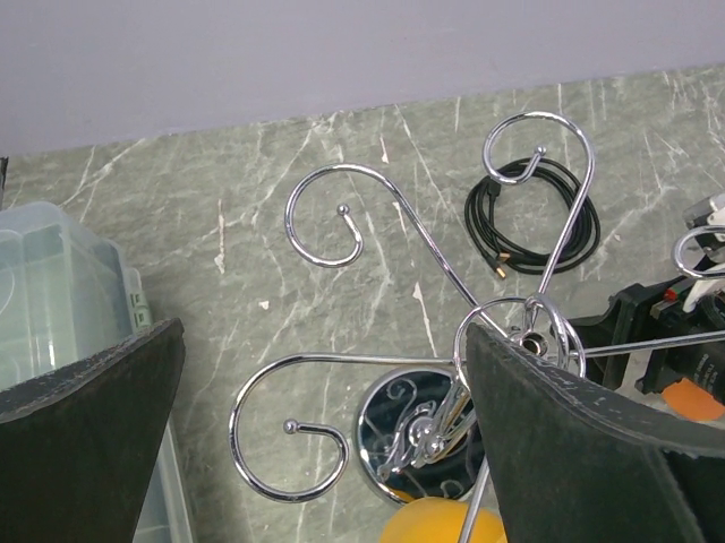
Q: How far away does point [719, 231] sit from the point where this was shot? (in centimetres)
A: approx. 30.8 cm
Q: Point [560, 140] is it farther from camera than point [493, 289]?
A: yes
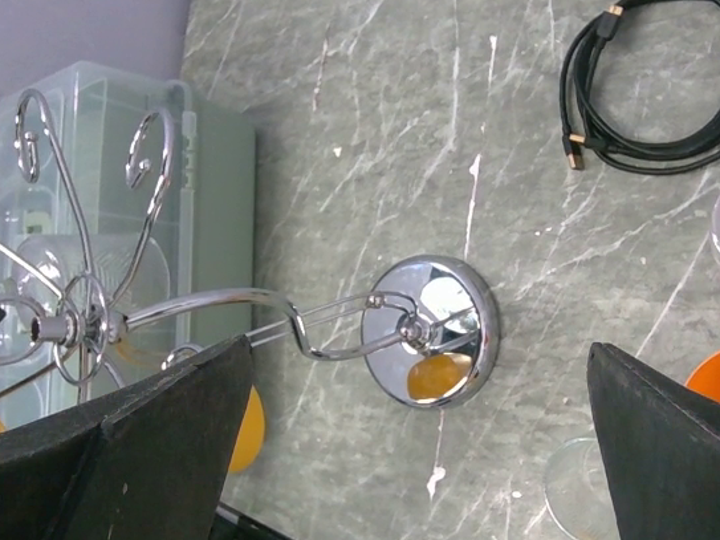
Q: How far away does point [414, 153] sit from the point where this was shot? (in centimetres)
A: approx. 58.2 cm
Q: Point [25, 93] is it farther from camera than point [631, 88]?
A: yes
